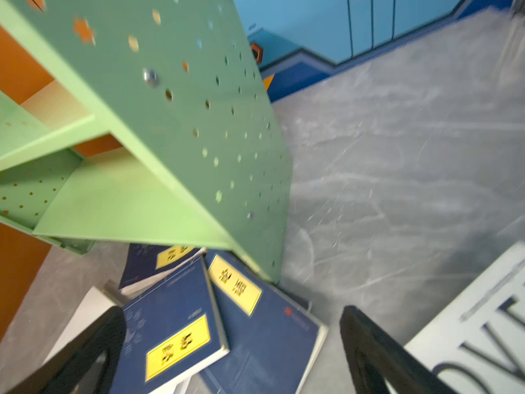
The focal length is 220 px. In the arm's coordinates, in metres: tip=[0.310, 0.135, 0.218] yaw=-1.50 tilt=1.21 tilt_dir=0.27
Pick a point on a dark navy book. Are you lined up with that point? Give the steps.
Dark navy book: at (277, 335)
Where the gripper would land if lowered vertically: (314, 356)
Gap right in the image ~ -0.036 m
Gap up in the image ~ 0.019 m
Image right, in the arm's axes = (cos(yaw), sin(yaw)) = (cos(-1.50), sin(-1.50)) = (0.071, -0.997)
Image up, in the arm's axes = (-sin(yaw), cos(yaw)) = (0.997, 0.071)
Move = gap right * image right + gap up * image up = -0.036 * (0.071, -0.997) + 0.019 * (0.997, 0.071) = (0.016, 0.037) m
New position = tip + move = (0.310, 0.135) + (0.016, 0.037) = (0.326, 0.172) m
Length of the move = sqrt(0.016**2 + 0.037**2) = 0.040 m
Lined up (within 0.02 m)? 0.040 >= 0.02, so no
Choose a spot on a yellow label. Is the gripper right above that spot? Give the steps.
Yellow label: at (191, 337)
Where the gripper would land if lowered vertically: (314, 356)
Gap right in the image ~ -0.140 m
Gap up in the image ~ 0.023 m
Image right, in the arm's axes = (cos(yaw), sin(yaw)) = (cos(-1.50), sin(-1.50)) = (0.071, -0.997)
Image up, in the arm's axes = (-sin(yaw), cos(yaw)) = (0.997, 0.071)
Move = gap right * image right + gap up * image up = -0.140 * (0.071, -0.997) + 0.023 * (0.997, 0.071) = (0.013, 0.141) m
New position = tip + move = (0.310, 0.135) + (0.013, 0.141) = (0.323, 0.276) m
Length of the move = sqrt(0.013**2 + 0.141**2) = 0.142 m
Lined up (within 0.02 m)? 0.142 >= 0.02, so no
